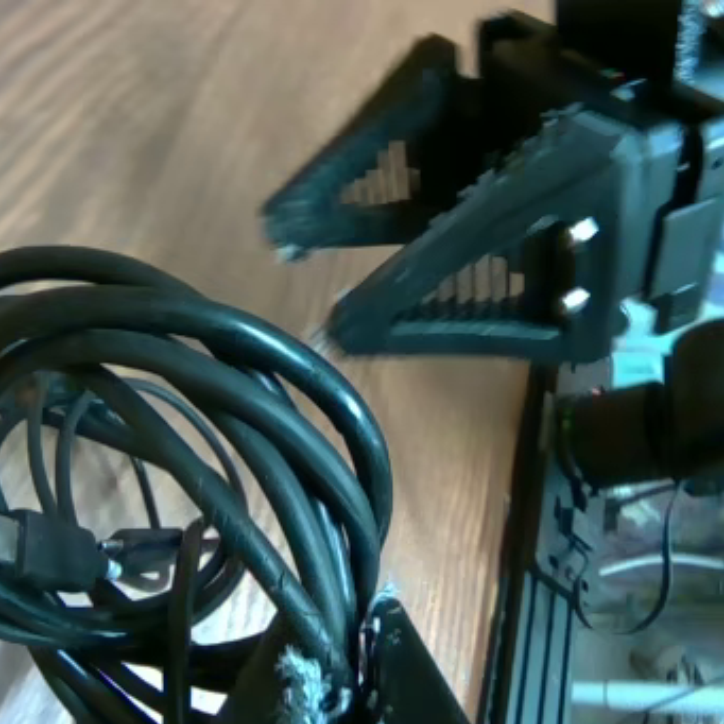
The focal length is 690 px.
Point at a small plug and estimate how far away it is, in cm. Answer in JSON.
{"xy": [30, 542], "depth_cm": 11.7}
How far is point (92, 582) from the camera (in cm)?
12.8
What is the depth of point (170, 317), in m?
0.09
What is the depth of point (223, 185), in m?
0.34
